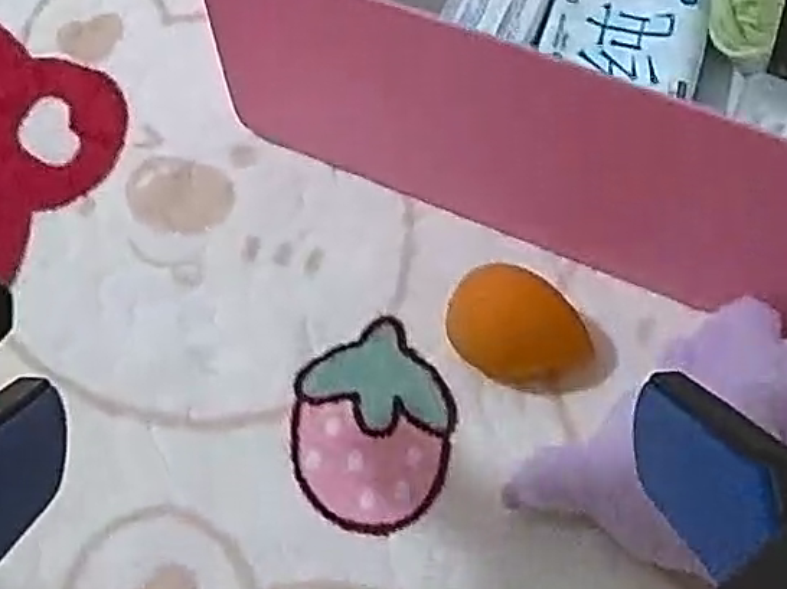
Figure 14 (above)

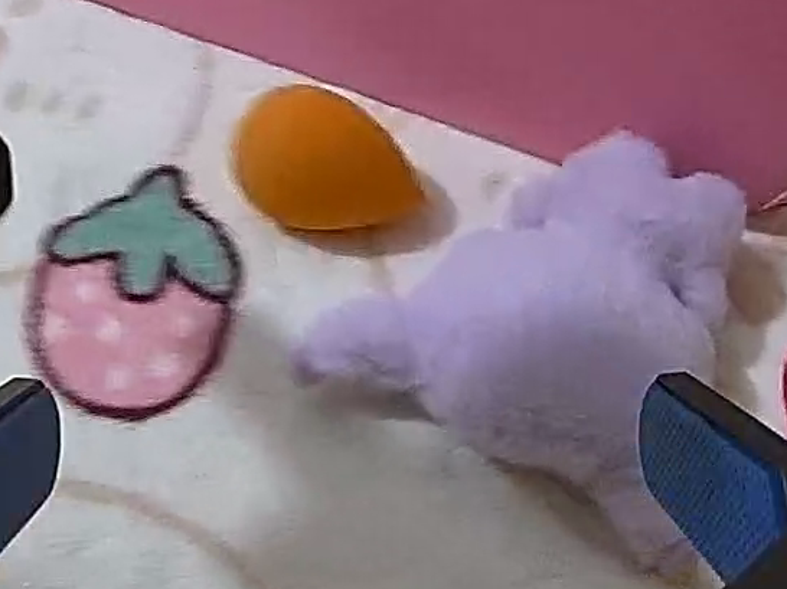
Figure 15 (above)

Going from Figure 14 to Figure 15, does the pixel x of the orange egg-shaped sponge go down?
yes

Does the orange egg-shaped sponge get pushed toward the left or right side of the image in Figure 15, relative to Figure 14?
left

